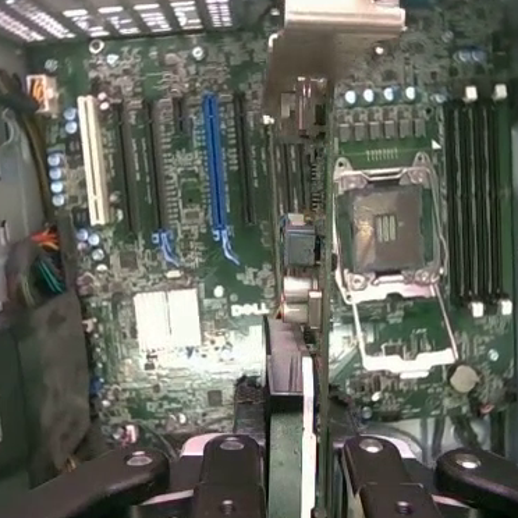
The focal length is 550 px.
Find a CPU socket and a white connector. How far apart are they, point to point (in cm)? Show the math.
CPU socket: pixel (387, 227), depth ≈ 38.6 cm
White connector: pixel (88, 112), depth ≈ 36.1 cm
Gap in the image plane ≈ 21.7 cm
Depth gap = 38.6 - 36.1 = 2.5 cm
Total distance = √(gap in the image plane² + depth gap²) = √(21.7² + 2.5²) = 21.8 cm
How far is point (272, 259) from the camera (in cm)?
38.8
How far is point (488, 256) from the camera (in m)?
0.389
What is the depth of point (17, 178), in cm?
34.6
